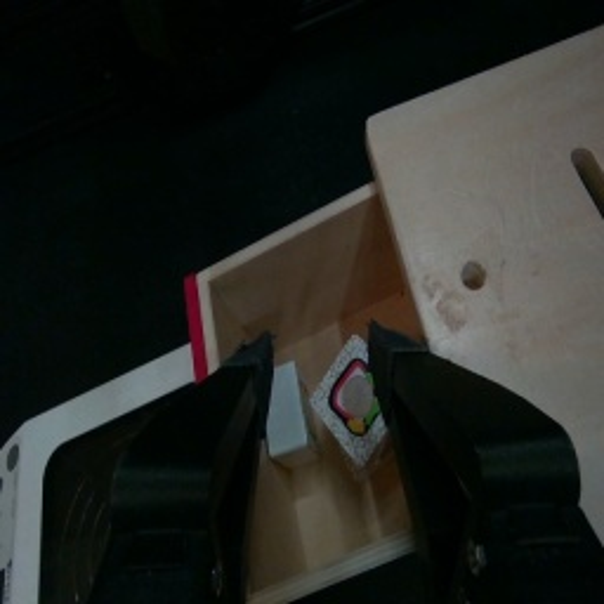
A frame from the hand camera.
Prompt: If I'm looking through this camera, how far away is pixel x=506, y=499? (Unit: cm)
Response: 7.1 cm

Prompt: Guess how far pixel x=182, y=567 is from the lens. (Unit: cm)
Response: 6.7 cm

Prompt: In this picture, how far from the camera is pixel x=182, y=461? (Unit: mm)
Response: 73 mm

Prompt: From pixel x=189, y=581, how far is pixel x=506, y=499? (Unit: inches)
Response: 2.4 in

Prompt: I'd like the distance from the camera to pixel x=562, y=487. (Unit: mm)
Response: 71 mm

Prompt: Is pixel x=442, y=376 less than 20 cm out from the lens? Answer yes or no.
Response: Yes

